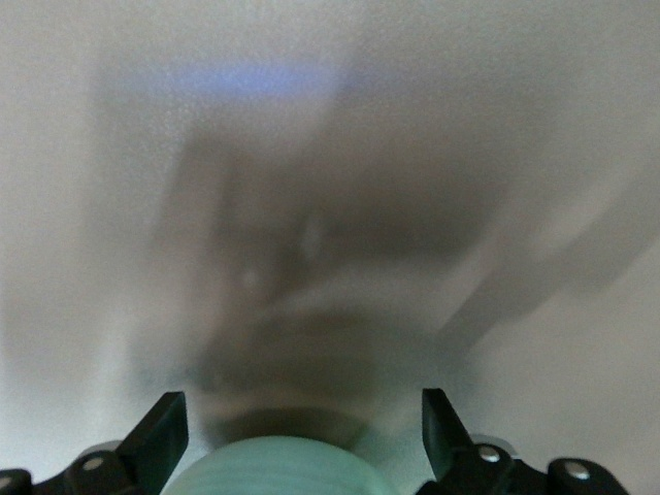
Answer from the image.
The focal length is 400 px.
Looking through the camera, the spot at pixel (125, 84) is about 10.5 centimetres away.
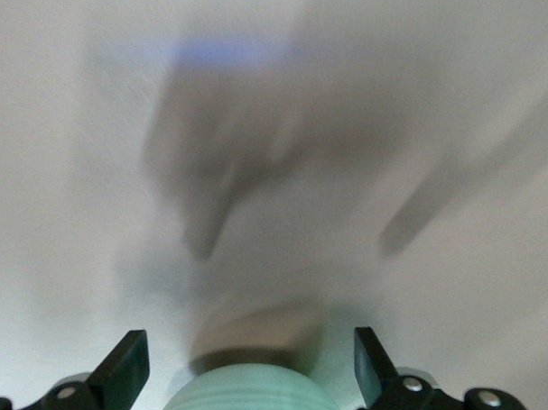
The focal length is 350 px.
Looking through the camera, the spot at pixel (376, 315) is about 19.7 centimetres away.
